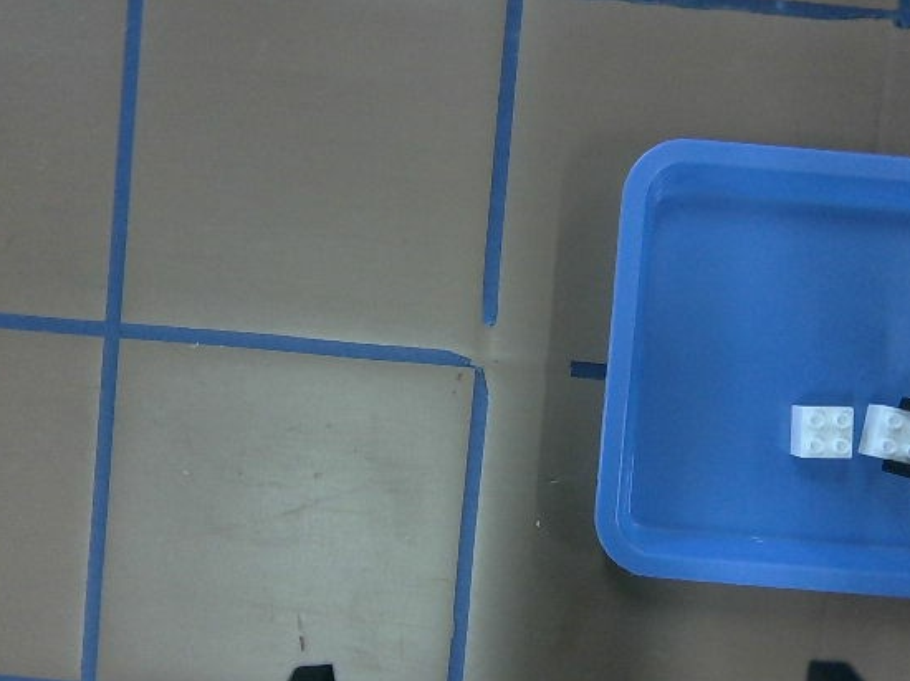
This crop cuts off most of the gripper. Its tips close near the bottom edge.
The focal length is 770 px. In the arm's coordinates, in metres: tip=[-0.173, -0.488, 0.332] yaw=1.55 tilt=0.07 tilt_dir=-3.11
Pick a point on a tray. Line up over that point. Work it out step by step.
Tray: pixel (793, 276)
Spot straight below the gripper: (537, 463)
Gap right in the image ≈ 0.165 m
Gap up in the image ≈ 0.119 m
Image right, in the arm's axes = (cos(yaw), sin(yaw)) = (cos(1.55), sin(1.55)) = (0.021, 1.000)
Image up, in the arm's axes = (-sin(yaw), cos(yaw)) = (-1.000, 0.021)
Move = gap right · image right + gap up · image up = 0.165 · (0.021, 1.000) + 0.119 · (-1.000, 0.021) = (-0.116, 0.167) m
Goal = tip + move = (-0.173, -0.488) + (-0.116, 0.167) = (-0.289, -0.321) m
Length of the move = √((-0.116)² + 0.167²) = 0.203 m
Already lined up (within 0.02 m)? 0.203 ≥ 0.02, so no
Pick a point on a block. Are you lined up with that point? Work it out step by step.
Block: pixel (821, 430)
Spot straight below the gripper: (537, 463)
Gap right in the image ≈ 0.176 m
Gap up in the image ≈ 0.022 m
Image right, in the arm's axes = (cos(yaw), sin(yaw)) = (cos(1.55), sin(1.55)) = (0.021, 1.000)
Image up, in the arm's axes = (-sin(yaw), cos(yaw)) = (-1.000, 0.021)
Move = gap right · image right + gap up · image up = 0.176 · (0.021, 1.000) + 0.022 · (-1.000, 0.021) = (-0.018, 0.176) m
Goal = tip + move = (-0.173, -0.488) + (-0.018, 0.176) = (-0.191, -0.312) m
Length of the move = √((-0.018)² + 0.176²) = 0.177 m
Lined up (within 0.02 m)? 0.177 ≥ 0.02, so no
